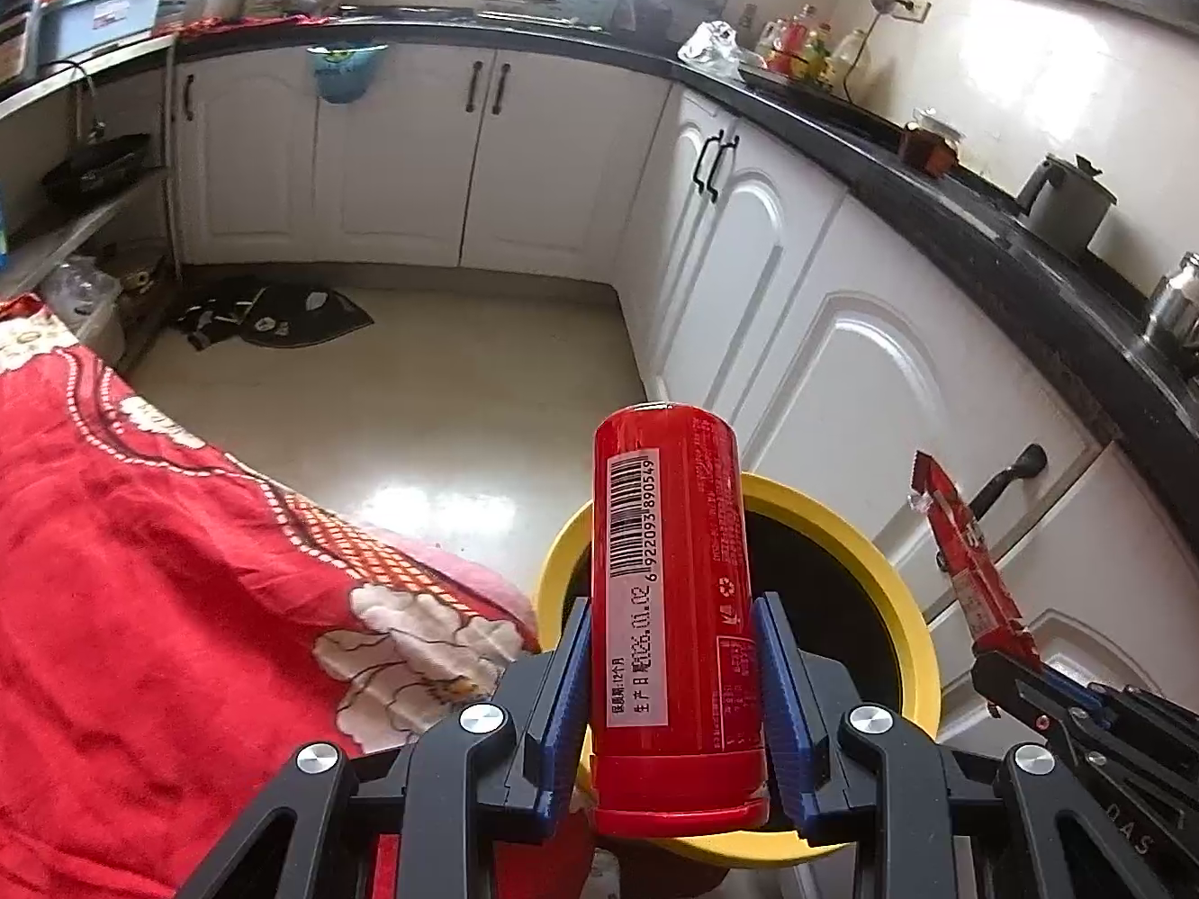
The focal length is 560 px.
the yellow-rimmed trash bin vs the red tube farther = yellow-rimmed trash bin
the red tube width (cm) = 3.1
